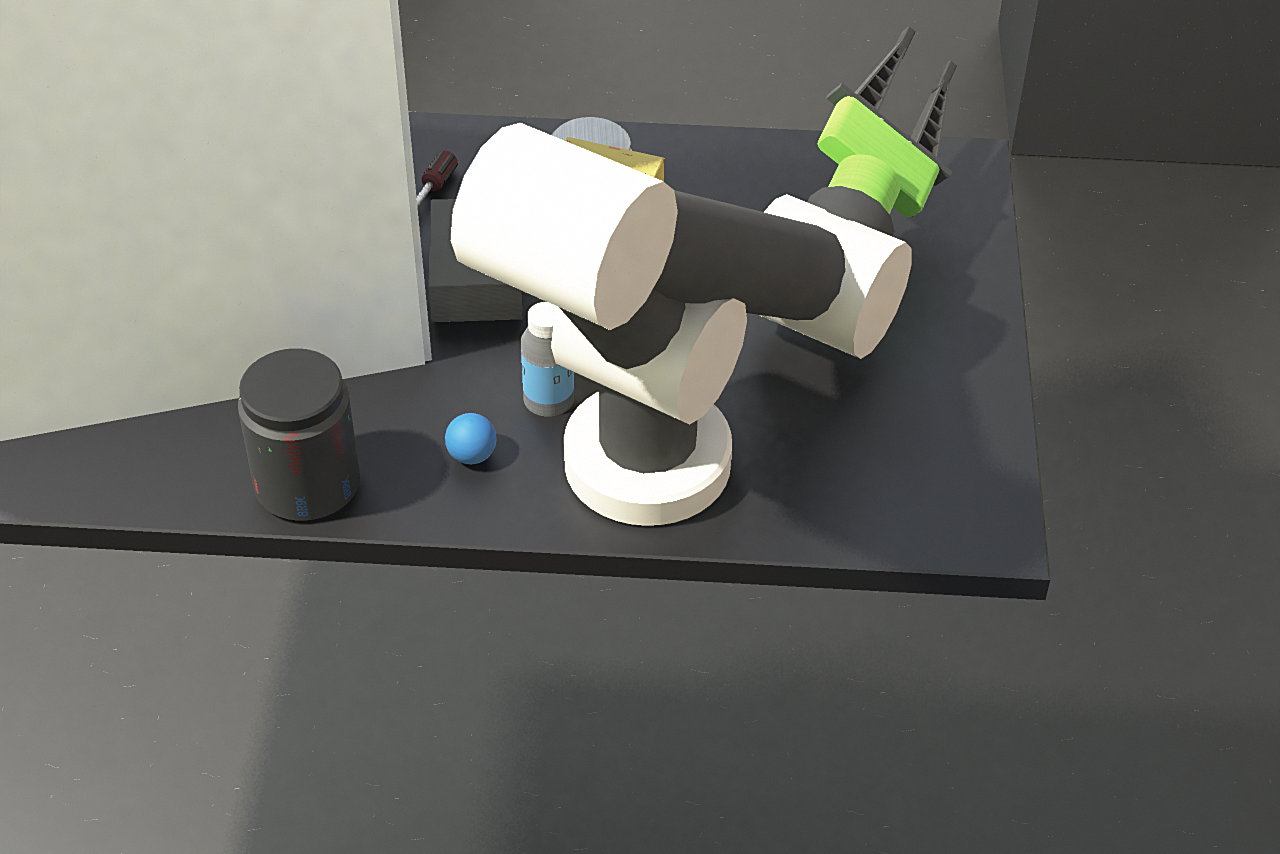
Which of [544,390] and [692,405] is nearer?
[692,405]

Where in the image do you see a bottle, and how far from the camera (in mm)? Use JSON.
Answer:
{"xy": [540, 367], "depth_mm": 1706}

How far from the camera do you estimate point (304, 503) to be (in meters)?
1.644

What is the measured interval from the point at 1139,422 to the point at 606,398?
1.510m

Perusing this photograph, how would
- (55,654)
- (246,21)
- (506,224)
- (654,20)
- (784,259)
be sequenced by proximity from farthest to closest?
(654,20) → (55,654) → (784,259) → (246,21) → (506,224)

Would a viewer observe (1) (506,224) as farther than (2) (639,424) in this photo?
No

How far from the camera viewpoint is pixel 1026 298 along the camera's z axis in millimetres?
3108

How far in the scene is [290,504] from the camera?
1.646m

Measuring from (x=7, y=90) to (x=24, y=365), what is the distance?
0.906 feet

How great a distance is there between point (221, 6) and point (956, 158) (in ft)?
2.623

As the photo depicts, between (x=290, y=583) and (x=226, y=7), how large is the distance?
1.353 m

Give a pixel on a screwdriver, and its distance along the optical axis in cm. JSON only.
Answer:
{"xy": [437, 173], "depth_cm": 193.7}

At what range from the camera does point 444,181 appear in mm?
1944

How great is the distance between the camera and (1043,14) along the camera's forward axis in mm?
3135

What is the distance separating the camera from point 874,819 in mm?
2477

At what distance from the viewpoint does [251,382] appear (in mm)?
1604

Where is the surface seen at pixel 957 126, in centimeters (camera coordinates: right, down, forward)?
(52.8, -50.0, 339.1)

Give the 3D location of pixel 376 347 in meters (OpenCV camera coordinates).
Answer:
(-0.228, -0.069, 1.761)

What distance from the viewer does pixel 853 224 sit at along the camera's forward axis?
173.1 cm
